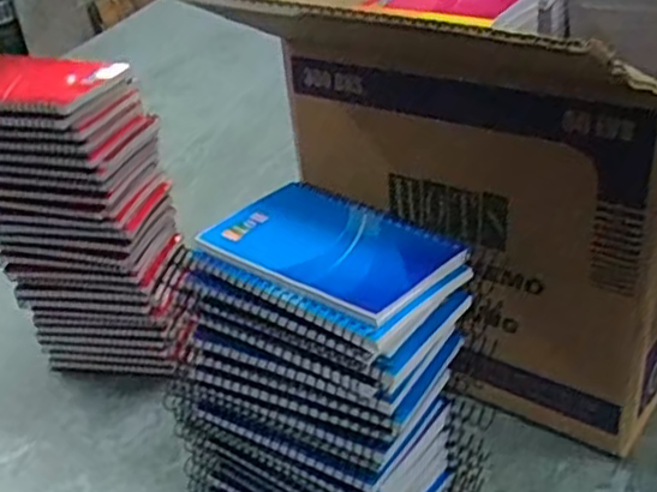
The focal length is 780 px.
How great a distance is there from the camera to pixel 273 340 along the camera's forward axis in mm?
417

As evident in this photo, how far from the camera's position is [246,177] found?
113.1 centimetres

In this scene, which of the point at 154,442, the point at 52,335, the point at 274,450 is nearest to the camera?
the point at 274,450

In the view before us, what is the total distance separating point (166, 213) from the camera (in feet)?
2.320

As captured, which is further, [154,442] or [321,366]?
[154,442]

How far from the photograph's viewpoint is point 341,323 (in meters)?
0.377

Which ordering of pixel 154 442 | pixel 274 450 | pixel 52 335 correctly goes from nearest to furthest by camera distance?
pixel 274 450 → pixel 154 442 → pixel 52 335

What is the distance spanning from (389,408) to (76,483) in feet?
1.155

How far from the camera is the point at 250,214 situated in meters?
0.457

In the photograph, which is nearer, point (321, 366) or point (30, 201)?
point (321, 366)

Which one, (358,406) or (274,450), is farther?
(274,450)

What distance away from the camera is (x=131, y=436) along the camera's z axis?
667 mm

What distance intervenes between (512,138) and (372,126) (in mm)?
112

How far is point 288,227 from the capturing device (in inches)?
17.53

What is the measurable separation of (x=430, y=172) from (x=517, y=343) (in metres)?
0.148

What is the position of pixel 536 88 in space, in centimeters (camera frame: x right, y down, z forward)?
(13.0, -9.9, 49.0)

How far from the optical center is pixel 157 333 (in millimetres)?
691

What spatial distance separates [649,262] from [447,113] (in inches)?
6.88

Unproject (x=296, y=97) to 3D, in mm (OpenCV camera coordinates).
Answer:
(-26, -117, 620)

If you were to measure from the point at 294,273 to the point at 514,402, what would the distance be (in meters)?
0.310

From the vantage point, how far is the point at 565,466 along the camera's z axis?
0.604m

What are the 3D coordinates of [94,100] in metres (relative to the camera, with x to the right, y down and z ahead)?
(-0.175, -0.109, 0.585)

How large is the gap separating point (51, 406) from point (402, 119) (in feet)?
1.366
